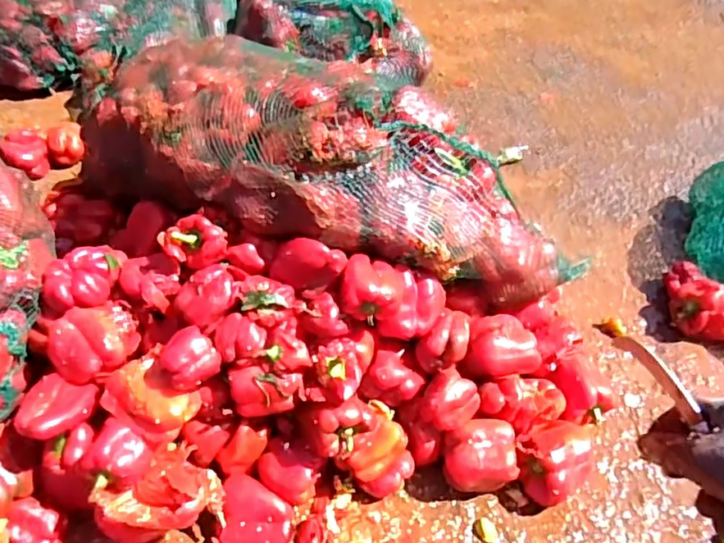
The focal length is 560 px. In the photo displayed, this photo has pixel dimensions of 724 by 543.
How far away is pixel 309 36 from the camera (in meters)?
1.205

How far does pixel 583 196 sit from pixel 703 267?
28.1cm

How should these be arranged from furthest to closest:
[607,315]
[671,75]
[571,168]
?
[671,75]
[571,168]
[607,315]

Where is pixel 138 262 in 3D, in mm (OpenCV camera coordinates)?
(-310, -13, 769)

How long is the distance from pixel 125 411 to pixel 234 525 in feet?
0.671

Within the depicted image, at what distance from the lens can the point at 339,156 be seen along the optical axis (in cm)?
70.1

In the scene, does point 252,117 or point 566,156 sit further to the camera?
point 566,156

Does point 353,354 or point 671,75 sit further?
point 671,75

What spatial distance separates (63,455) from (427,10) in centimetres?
173.1

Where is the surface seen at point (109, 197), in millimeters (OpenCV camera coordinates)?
(-458, -134, 1005)

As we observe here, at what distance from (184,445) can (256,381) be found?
0.463 feet

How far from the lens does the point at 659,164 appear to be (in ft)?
4.068

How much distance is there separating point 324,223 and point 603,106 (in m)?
1.014

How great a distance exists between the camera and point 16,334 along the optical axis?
2.298ft

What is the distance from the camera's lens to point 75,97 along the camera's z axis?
1.557m

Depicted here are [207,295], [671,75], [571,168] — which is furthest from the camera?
[671,75]

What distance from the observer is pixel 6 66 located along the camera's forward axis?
1.535m

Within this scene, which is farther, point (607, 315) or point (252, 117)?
point (607, 315)

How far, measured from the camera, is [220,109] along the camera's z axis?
2.495ft

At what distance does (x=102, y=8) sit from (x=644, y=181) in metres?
1.508

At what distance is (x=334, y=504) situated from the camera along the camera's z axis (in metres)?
0.750

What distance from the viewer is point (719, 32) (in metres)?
1.666

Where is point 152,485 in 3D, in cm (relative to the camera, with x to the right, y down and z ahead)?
(-26.1, 26.6, 69.1)
